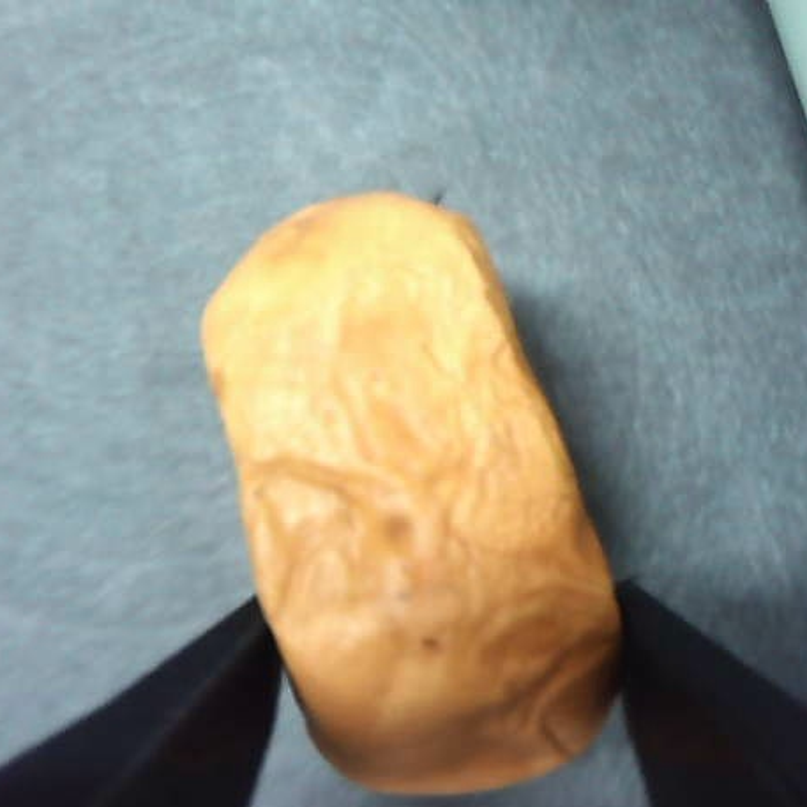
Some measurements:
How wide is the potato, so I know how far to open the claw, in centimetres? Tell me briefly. Roughly 4.3 cm.
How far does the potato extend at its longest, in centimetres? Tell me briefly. That's around 8.4 cm.
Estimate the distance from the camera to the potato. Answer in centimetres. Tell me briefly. It's 9.9 cm away.
